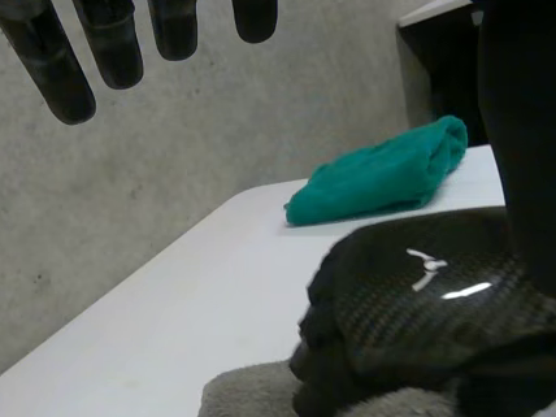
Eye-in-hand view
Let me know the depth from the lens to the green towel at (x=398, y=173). 60.5 centimetres
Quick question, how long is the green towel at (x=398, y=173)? 24.5 centimetres
